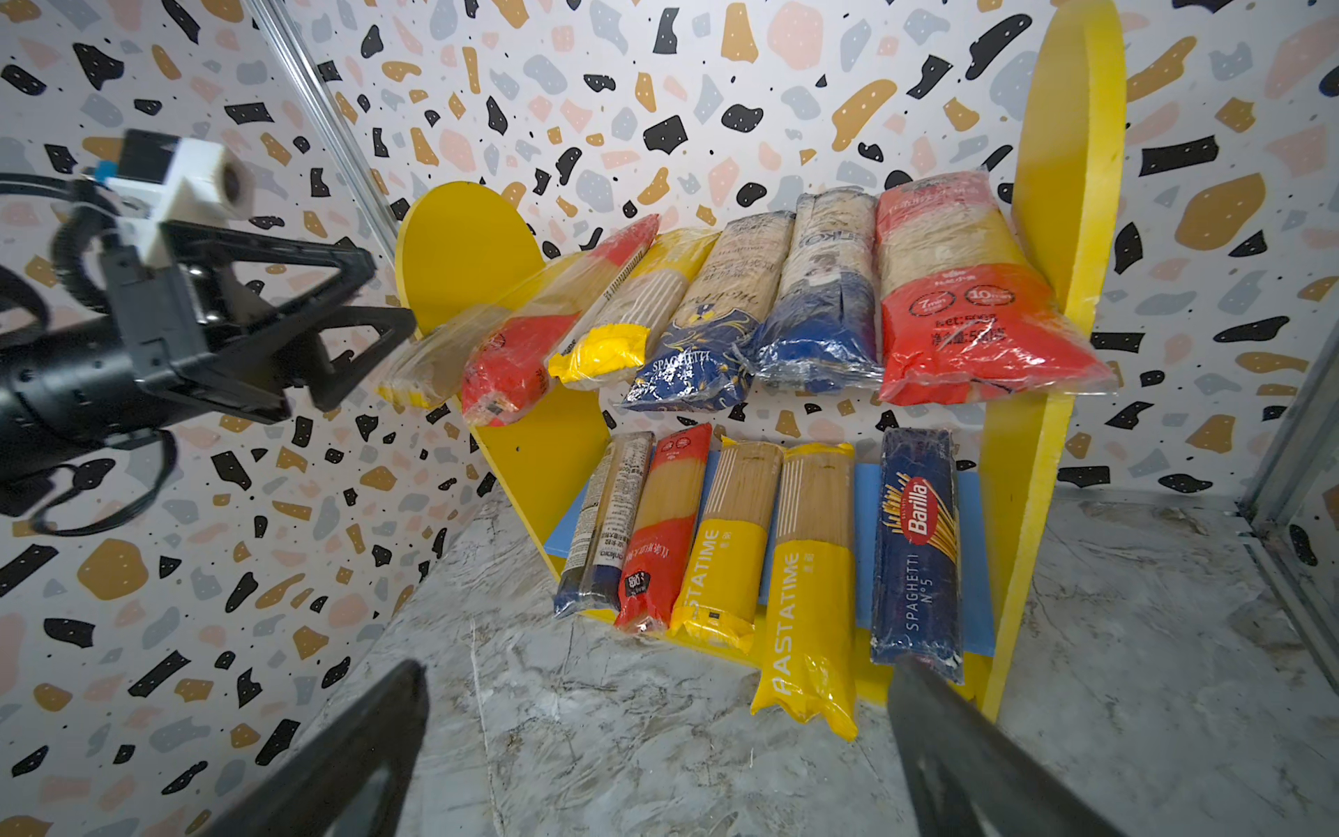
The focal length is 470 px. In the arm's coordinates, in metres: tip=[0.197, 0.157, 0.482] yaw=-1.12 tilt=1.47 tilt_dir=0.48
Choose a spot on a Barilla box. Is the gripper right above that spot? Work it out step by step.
Barilla box: pixel (917, 543)
Where the gripper would land: below the image
Offset right in the image ≈ 0.167 m
Offset up in the image ≈ 0.241 m
Image right, in the arm's axes = (cos(yaw), sin(yaw)) = (cos(-1.12), sin(-1.12)) = (0.436, -0.900)
Image up, in the arm's axes = (-sin(yaw), cos(yaw)) = (0.900, 0.436)
Move = offset right · image right + offset up · image up = 0.167 · (0.436, -0.900) + 0.241 · (0.900, 0.436) = (0.290, -0.045) m
Goal = tip + move = (0.197, 0.157) + (0.290, -0.045) = (0.487, 0.112) m
Length of the move = √(0.290² + (-0.045)²) = 0.293 m
Lined up (within 0.02 m)? 0.293 ≥ 0.02, so no
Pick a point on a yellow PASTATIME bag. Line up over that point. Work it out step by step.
Yellow PASTATIME bag: pixel (805, 588)
Where the gripper would land: below the image
Offset right in the image ≈ 0.061 m
Offset up in the image ≈ 0.227 m
Image right, in the arm's axes = (cos(yaw), sin(yaw)) = (cos(-1.12), sin(-1.12)) = (0.436, -0.900)
Image up, in the arm's axes = (-sin(yaw), cos(yaw)) = (0.900, 0.436)
Move = offset right · image right + offset up · image up = 0.061 · (0.436, -0.900) + 0.227 · (0.900, 0.436) = (0.231, 0.044) m
Goal = tip + move = (0.197, 0.157) + (0.231, 0.044) = (0.428, 0.201) m
Length of the move = √(0.231² + 0.044²) = 0.235 m
Lined up before moving (within 0.02 m)? 0.235 ≥ 0.02, so no
